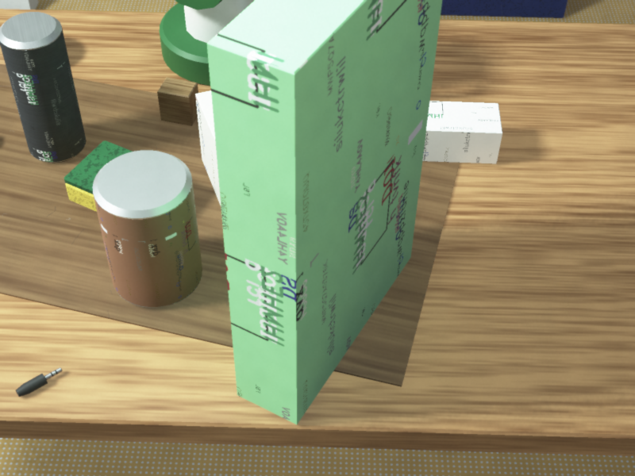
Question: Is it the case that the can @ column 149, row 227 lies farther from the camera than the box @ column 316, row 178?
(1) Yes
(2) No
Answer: 1

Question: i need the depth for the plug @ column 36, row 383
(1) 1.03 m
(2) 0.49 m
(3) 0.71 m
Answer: 3

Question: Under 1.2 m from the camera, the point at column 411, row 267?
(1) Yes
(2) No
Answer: 1

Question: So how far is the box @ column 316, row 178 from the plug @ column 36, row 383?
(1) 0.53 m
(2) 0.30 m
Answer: 2

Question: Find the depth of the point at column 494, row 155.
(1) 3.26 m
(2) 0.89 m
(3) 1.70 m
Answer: 2

